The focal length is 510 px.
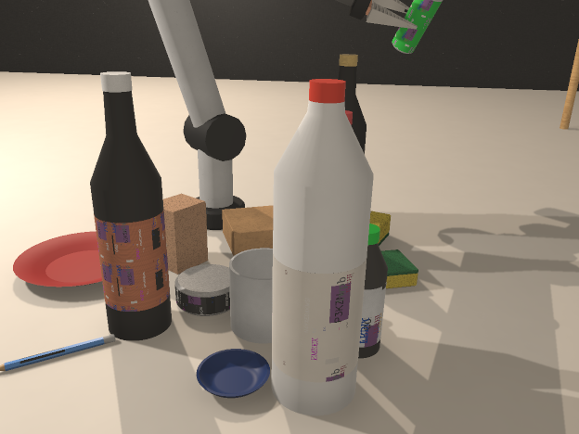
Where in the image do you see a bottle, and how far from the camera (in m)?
(319, 257), 0.435 m

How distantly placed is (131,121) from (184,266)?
0.28 metres

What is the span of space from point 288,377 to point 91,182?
29.2 cm

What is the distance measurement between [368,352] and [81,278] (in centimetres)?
42.0

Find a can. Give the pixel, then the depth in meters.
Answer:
(203, 290), 0.646 meters

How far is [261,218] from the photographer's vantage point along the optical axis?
2.795 ft

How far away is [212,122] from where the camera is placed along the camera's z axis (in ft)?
2.76

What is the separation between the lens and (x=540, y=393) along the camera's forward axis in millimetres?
534

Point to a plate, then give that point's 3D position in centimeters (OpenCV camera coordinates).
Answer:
[61,261], at (-34.5, 6.8, 77.9)

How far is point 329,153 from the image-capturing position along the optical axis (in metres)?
0.41

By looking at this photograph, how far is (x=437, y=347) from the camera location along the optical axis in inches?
23.81

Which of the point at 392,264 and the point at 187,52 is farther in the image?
the point at 187,52

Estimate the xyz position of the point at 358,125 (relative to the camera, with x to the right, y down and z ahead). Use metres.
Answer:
(0.115, -0.152, 0.854)

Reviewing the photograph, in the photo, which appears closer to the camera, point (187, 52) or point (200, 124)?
point (187, 52)

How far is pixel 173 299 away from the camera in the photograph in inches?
27.21

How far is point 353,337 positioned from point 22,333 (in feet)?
1.32

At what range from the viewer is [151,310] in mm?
598

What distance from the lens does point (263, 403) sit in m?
0.51

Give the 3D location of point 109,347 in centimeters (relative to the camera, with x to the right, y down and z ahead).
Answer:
(-20.7, 15.0, 59.2)

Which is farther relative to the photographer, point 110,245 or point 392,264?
point 392,264
